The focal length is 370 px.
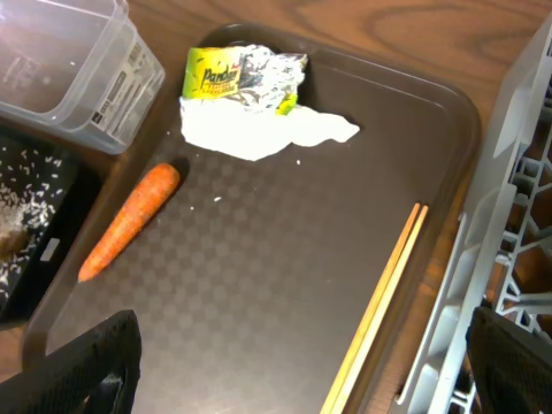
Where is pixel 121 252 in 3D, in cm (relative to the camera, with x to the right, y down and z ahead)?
(-14.8, 4.4, 37.4)

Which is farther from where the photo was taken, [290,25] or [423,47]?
[290,25]

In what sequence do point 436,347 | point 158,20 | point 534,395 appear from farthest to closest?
point 158,20 > point 436,347 > point 534,395

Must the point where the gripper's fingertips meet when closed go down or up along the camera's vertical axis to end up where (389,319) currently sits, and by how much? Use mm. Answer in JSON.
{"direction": "down", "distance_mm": 57}

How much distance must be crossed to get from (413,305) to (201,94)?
28.7 centimetres

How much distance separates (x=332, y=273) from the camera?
0.320 m

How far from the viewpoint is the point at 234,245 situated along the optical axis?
0.348m

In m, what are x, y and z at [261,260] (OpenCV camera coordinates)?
(-0.012, 0.048, 0.338)

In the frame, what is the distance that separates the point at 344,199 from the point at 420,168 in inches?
2.90

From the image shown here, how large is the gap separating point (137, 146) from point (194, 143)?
0.211 ft

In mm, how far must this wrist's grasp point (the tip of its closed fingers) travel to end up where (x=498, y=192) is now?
182

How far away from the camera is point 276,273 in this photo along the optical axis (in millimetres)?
332

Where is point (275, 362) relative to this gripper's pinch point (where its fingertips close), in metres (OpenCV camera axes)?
(-0.008, 0.095, 0.217)

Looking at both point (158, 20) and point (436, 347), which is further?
point (158, 20)

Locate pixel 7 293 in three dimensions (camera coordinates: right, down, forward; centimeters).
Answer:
(-23.9, 7.8, 35.3)

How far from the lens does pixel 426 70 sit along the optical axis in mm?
353

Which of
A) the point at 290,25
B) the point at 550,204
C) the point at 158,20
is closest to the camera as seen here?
the point at 550,204

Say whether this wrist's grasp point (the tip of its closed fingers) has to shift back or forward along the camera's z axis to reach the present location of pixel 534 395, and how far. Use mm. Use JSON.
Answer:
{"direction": "back", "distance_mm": 36}

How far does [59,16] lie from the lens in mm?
420

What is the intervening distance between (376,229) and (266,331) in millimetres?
129

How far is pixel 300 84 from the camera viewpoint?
0.378 metres

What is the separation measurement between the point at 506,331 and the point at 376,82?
0.327m

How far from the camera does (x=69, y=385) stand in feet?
0.224

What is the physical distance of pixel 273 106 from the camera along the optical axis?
338 millimetres

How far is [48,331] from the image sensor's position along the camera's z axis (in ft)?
1.216

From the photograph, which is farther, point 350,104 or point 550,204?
point 350,104

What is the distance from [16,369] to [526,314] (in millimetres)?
449
